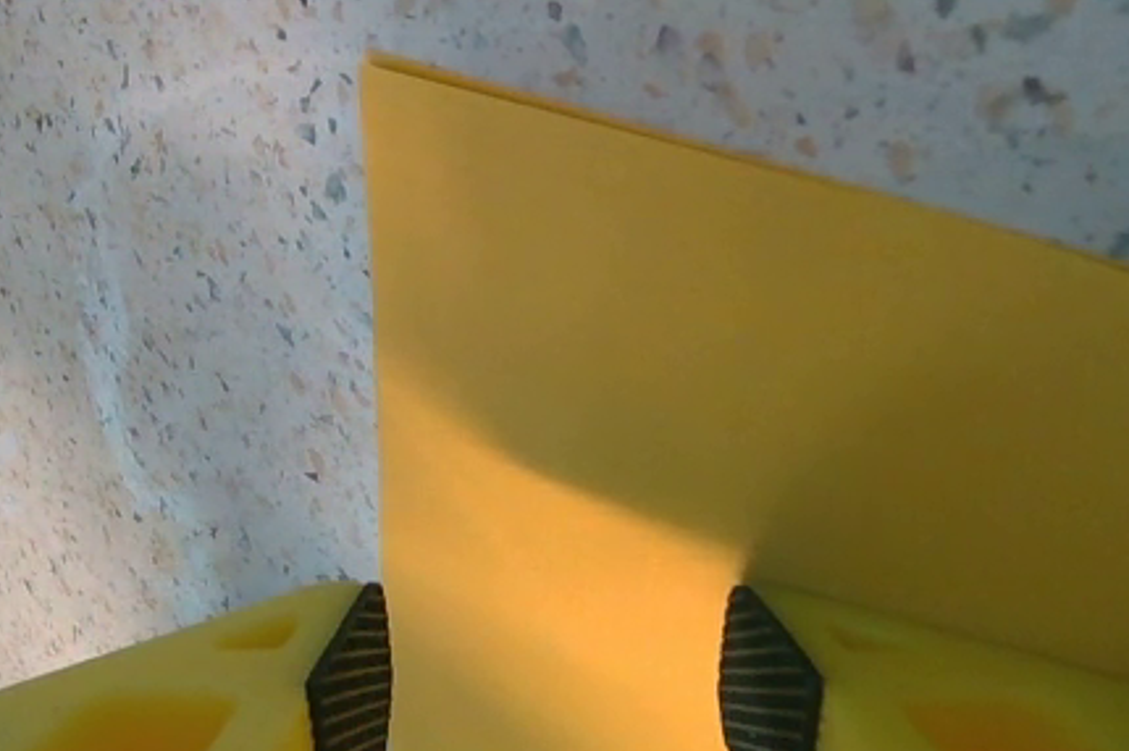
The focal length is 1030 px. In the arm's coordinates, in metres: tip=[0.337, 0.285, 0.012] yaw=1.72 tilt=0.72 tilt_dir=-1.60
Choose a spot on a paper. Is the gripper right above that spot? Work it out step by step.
Paper: at (836, 400)
Where the gripper would land: (636, 574)
Offset right in the picture ≈ 0.019 m
Offset up in the picture ≈ 0.025 m
Picture right, in the arm's axes = (cos(yaw), sin(yaw)) = (cos(1.72), sin(1.72)) = (-0.149, 0.989)
Picture up, in the arm's axes = (-sin(yaw), cos(yaw)) = (-0.989, -0.149)
Move = offset right × picture right + offset up × picture up = 0.019 × (-0.149, 0.989) + 0.025 × (-0.989, -0.149) = (-0.028, 0.015) m
Goal = tip + move = (0.337, 0.285) + (-0.028, 0.015) = (0.309, 0.300) m
Length of the move = √((-0.028)² + 0.015²) = 0.032 m
Lined up (within 0.02 m)? 0.032 ≥ 0.02, so no
